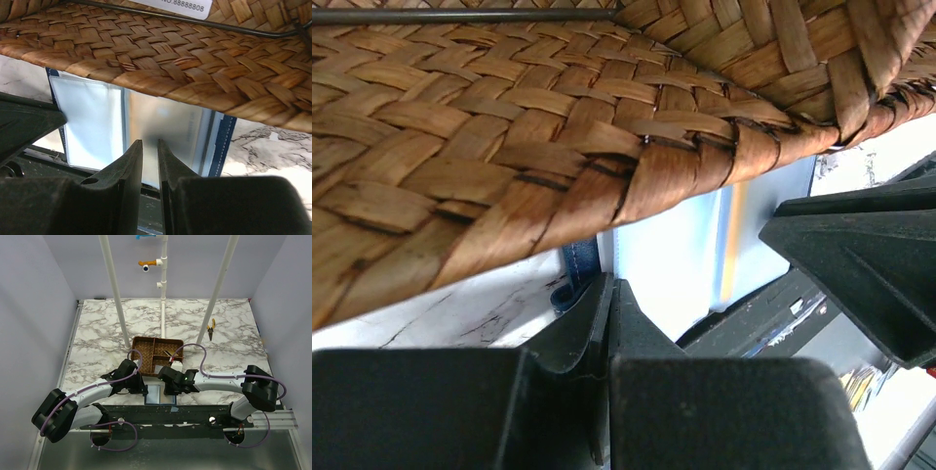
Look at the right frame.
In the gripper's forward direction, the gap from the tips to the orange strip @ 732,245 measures 4.5 centimeters.
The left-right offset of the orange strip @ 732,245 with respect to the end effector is 6.2 centimeters right.
